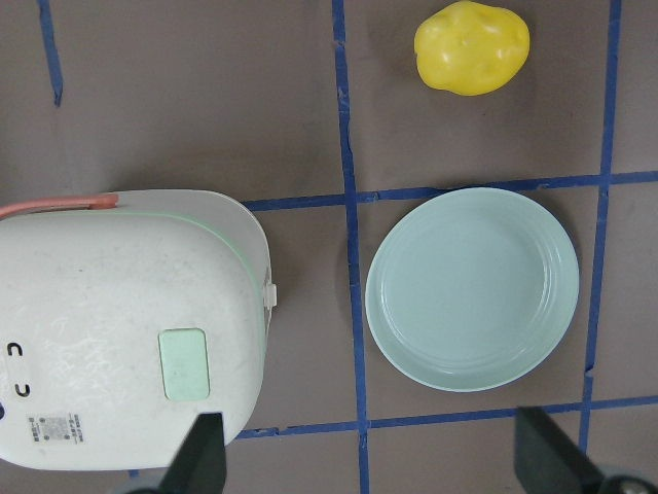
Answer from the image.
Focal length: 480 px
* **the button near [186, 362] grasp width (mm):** 26
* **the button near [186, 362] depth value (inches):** 11
